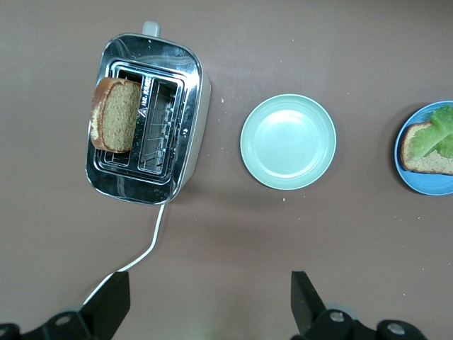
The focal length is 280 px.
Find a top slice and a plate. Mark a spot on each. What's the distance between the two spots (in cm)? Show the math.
Top slice: pixel (115, 102), depth ≈ 37.2 cm
Plate: pixel (288, 136), depth ≈ 58.4 cm
Difference across the image ≈ 28.1 cm
Depth difference = 58.4 − 37.2 = 21.2 cm
Total distance = √(difference across the image² + depth difference²) = √(28.1² + 21.2²) = 35.2 cm
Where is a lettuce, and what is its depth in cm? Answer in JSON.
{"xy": [436, 137], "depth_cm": 55.9}
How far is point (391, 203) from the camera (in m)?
0.616
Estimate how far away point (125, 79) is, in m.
0.388
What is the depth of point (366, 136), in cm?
59.1
